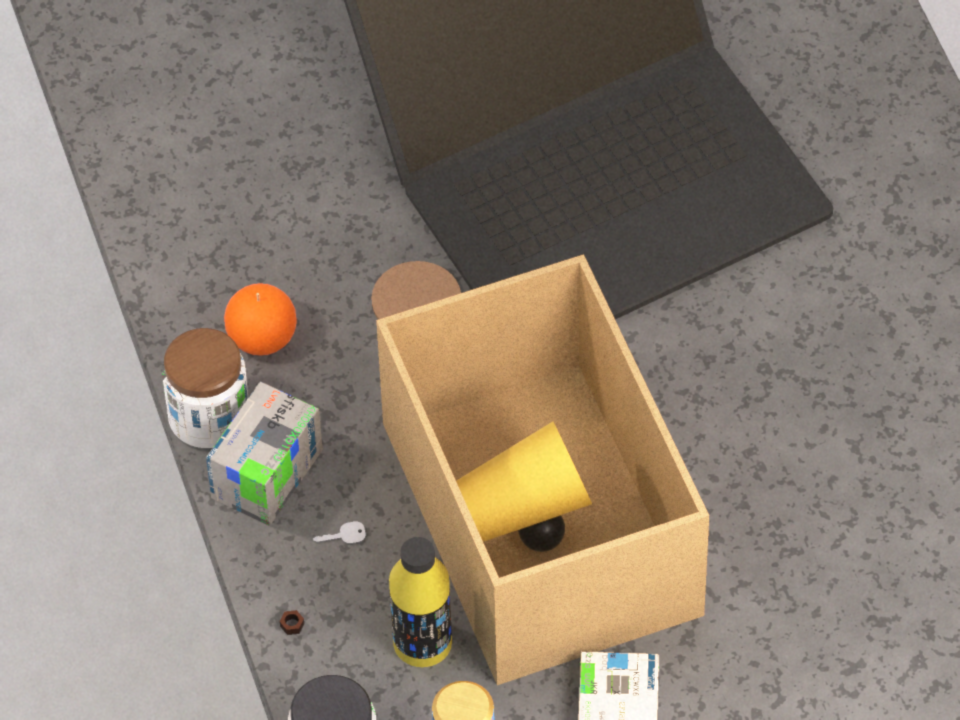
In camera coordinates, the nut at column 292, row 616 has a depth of 388 cm.
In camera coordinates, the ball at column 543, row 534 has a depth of 388 cm.
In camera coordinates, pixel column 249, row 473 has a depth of 389 cm.
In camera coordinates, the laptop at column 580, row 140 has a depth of 417 cm.
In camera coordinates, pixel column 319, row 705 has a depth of 372 cm.
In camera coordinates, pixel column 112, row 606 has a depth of 479 cm.
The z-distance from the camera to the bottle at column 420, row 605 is 376 cm.
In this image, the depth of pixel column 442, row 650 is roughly 384 cm.
